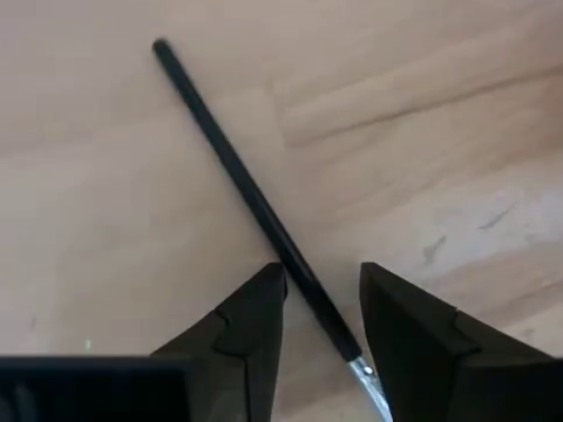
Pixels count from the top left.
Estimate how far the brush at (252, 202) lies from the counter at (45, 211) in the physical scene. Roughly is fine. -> 6 centimeters.
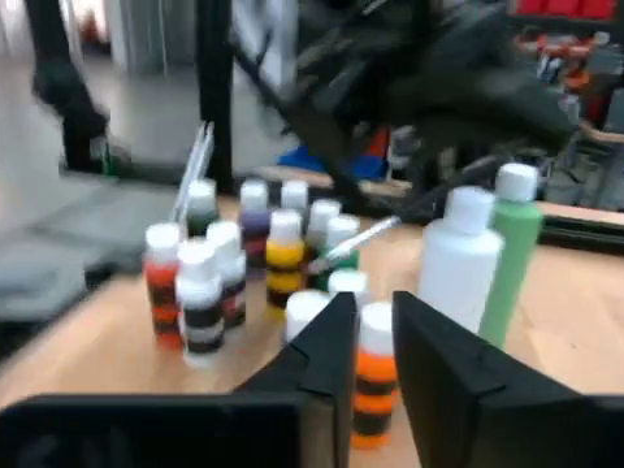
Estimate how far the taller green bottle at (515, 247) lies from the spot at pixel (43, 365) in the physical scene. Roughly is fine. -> 38 centimeters.
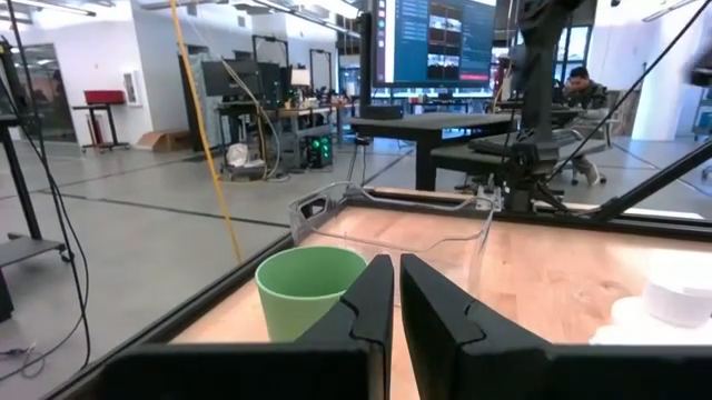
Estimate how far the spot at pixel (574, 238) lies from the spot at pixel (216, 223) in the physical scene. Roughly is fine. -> 295 centimeters.
